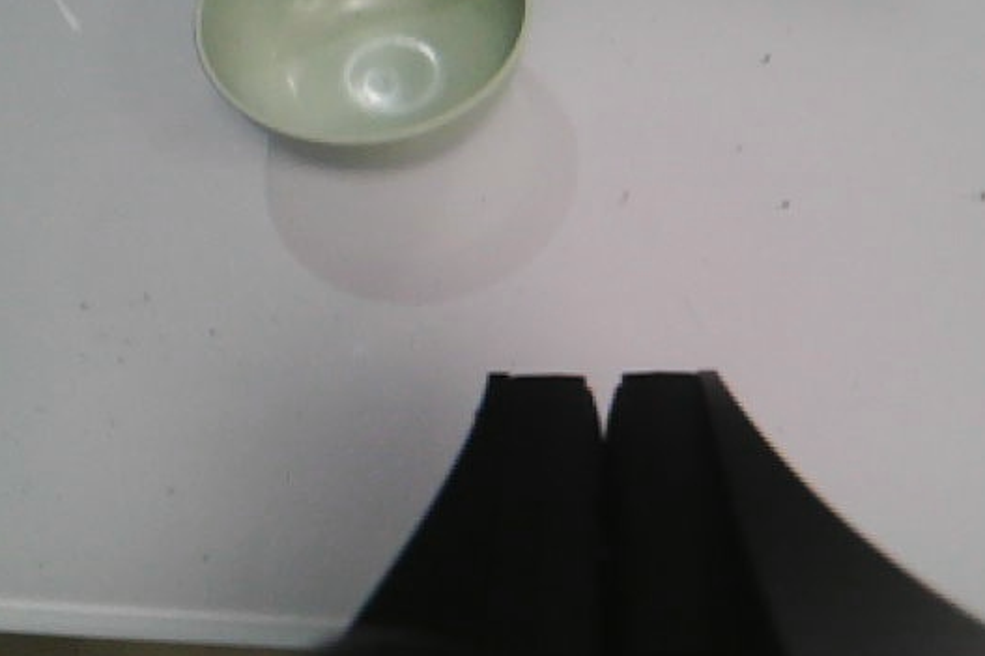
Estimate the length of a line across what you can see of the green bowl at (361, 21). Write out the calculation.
Actual span ≈ 13.3 cm
Opposite edges: (197, 17), (524, 17)
Span in pixels = 524 - 197 = 327 px
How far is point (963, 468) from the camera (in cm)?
35.2
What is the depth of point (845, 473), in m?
0.349
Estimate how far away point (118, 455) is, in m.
0.344
